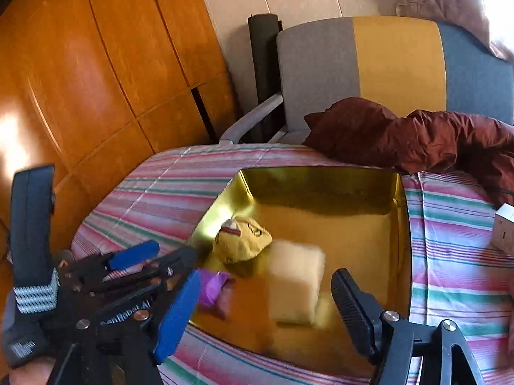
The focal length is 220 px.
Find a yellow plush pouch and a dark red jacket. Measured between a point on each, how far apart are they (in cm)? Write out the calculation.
Yellow plush pouch: at (242, 240), depth ≈ 28.5 cm
Dark red jacket: at (427, 137), depth ≈ 27.0 cm
Offset in the image plane ≈ 33.4 cm
Depth offset = 28.5 − 27.0 = 1.5 cm
Total distance = √(offset in the image plane² + depth offset²) = √(33.4² + 1.5²) = 33.4 cm
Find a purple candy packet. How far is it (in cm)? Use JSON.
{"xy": [211, 288], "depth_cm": 26.2}
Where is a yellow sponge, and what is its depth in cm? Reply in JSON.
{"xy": [295, 283], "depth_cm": 19.7}
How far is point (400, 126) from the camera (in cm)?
28.3
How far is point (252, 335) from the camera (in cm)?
22.3
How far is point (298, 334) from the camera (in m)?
0.21
